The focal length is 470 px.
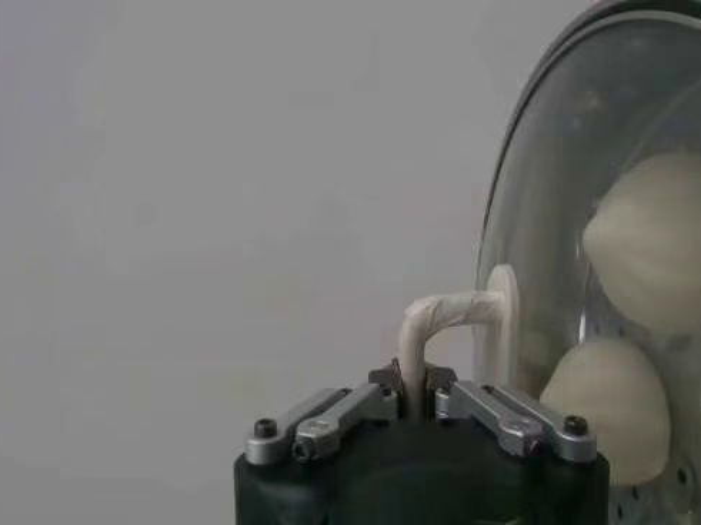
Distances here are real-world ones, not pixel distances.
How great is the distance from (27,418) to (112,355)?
103 millimetres

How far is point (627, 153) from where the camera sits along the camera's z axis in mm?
229

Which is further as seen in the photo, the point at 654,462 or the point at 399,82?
the point at 399,82

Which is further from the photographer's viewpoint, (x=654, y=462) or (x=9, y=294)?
(x=9, y=294)

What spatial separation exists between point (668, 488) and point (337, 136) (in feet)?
1.333

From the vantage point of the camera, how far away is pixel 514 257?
292mm

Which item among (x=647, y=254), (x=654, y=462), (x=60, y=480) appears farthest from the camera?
(x=60, y=480)

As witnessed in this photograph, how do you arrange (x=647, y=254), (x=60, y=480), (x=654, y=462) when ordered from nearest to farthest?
(x=647, y=254), (x=654, y=462), (x=60, y=480)

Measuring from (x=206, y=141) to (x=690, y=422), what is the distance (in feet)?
1.538

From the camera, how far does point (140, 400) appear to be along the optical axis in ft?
1.615

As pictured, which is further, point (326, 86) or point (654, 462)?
point (326, 86)

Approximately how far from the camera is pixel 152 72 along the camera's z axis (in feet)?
1.644

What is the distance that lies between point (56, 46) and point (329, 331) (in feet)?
1.336

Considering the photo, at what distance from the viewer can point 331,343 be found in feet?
1.613

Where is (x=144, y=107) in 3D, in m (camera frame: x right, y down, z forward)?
(-0.212, -0.160, 0.500)

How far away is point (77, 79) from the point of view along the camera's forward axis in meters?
0.501

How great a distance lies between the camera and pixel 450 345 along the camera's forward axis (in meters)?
0.490

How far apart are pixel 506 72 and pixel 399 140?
139mm

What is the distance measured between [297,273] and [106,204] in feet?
0.683

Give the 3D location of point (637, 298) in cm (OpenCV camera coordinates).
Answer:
(12.1, 1.5, 19.0)

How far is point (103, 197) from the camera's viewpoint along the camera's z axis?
0.498 m

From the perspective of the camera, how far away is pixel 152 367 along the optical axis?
493mm

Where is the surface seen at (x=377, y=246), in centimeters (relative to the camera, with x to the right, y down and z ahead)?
(2.9, -1.7, 49.2)
